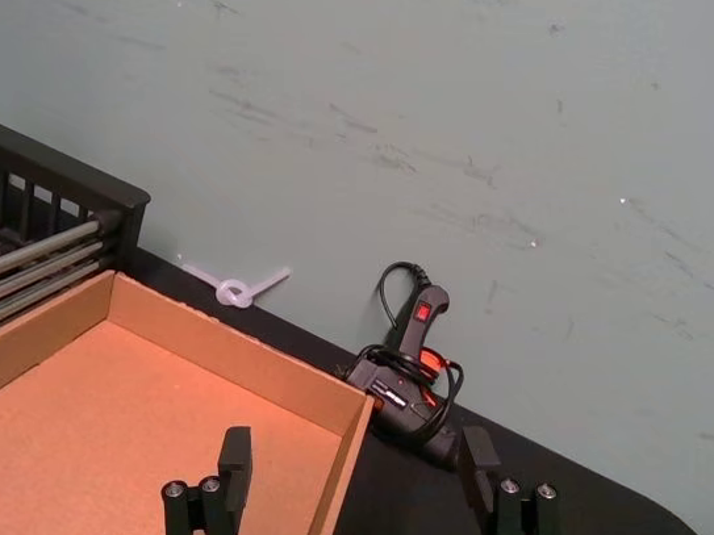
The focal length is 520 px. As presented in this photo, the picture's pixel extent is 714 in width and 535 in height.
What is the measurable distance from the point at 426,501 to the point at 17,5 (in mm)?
507

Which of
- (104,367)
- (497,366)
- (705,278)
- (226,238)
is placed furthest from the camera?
(226,238)

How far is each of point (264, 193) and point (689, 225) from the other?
30.1 cm

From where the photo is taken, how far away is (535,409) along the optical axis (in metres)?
0.409

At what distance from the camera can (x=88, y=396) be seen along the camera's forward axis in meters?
0.296

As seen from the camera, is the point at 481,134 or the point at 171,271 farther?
the point at 171,271

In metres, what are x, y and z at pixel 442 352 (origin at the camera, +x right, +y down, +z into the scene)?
(0.068, 0.069, 0.416)

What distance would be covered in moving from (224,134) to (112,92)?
0.356ft

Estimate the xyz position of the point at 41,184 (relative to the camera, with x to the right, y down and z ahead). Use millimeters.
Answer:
(-217, -57, 349)

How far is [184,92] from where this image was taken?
0.411 metres

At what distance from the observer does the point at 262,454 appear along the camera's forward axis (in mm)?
309

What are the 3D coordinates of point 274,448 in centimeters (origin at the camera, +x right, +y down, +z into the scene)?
(-5.2, 11.3, 31.5)

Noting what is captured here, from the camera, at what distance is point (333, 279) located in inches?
16.65

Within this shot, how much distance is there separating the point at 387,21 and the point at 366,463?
29.5 centimetres

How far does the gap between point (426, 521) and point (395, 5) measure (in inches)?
13.06

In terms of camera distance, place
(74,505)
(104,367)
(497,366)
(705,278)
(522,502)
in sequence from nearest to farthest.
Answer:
(522,502) → (74,505) → (104,367) → (705,278) → (497,366)

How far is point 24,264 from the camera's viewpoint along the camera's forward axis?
0.272 m

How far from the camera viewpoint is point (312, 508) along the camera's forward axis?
287 millimetres

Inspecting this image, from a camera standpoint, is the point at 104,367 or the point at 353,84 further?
the point at 353,84

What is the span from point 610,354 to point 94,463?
346 millimetres

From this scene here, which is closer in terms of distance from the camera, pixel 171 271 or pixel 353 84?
pixel 353 84

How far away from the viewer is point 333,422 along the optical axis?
345 millimetres

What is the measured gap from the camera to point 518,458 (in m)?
0.397
